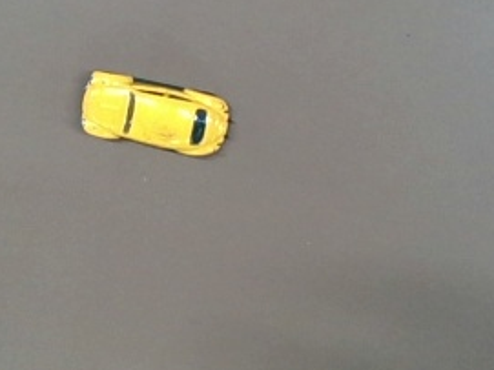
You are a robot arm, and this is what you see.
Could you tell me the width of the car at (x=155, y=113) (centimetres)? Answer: approximately 4.4 cm
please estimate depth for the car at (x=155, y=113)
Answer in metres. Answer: approximately 0.492 m
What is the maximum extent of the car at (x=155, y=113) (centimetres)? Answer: approximately 10.5 cm
